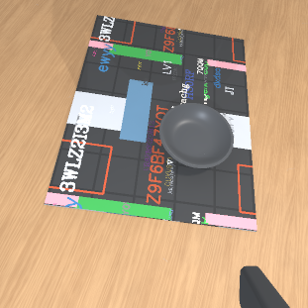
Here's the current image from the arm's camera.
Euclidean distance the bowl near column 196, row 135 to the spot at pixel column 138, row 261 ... 16 centimetres
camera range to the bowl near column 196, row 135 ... 36 centimetres
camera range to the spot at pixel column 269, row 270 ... 31 centimetres
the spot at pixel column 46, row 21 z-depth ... 43 centimetres
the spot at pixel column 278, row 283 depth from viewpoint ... 30 centimetres
